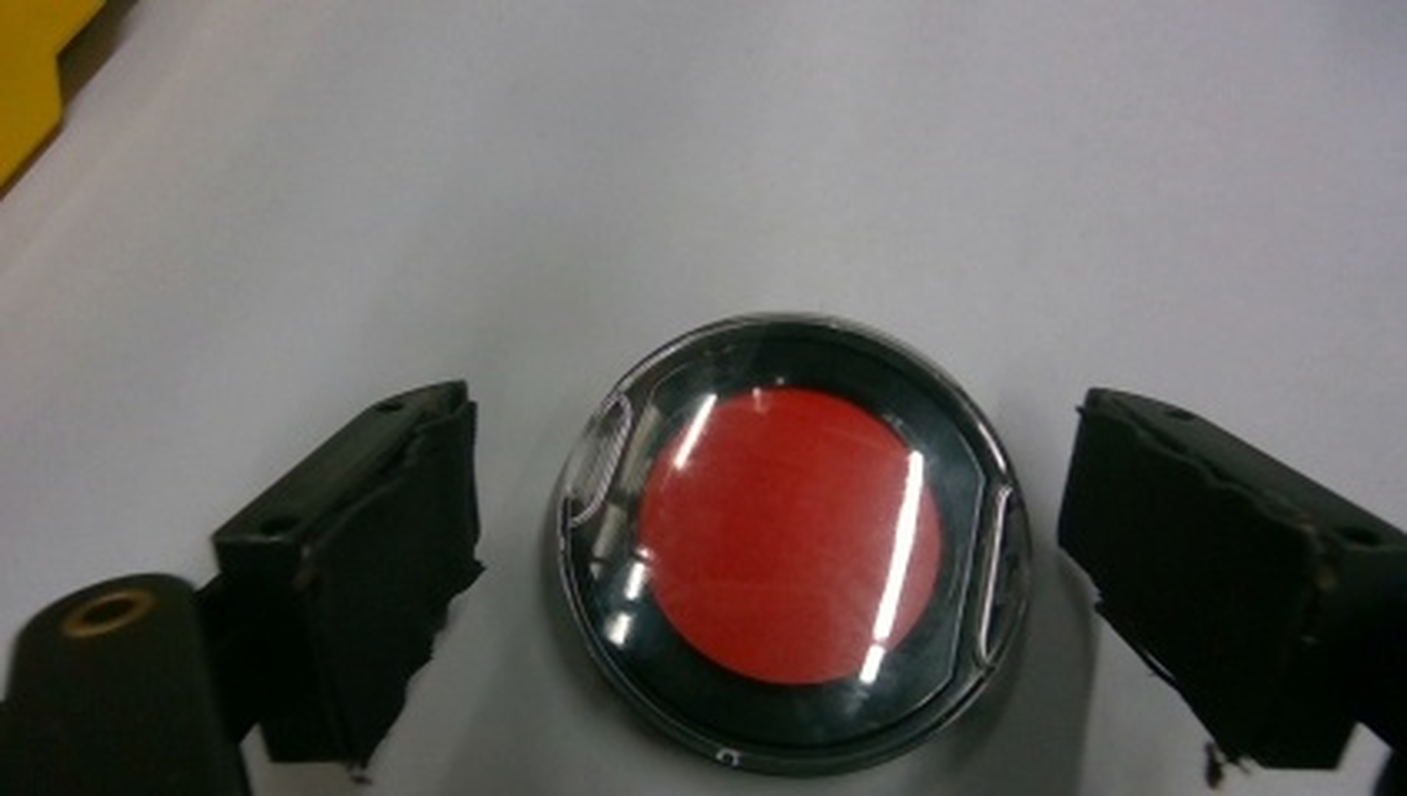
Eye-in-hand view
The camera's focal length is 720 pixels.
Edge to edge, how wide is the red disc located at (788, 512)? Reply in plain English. Edge to edge, the red disc located at (788, 512) spans 1.5 in.
